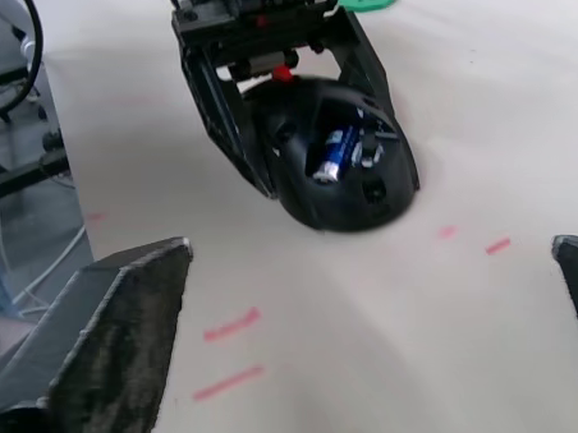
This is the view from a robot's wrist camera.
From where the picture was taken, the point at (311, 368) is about 0.161 meters away.
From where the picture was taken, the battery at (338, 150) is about 0.204 meters away.
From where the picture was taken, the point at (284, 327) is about 0.175 meters away.
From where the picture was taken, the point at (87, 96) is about 0.345 meters away.
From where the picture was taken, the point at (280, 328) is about 0.176 meters away.
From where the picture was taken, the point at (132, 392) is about 0.072 meters away.
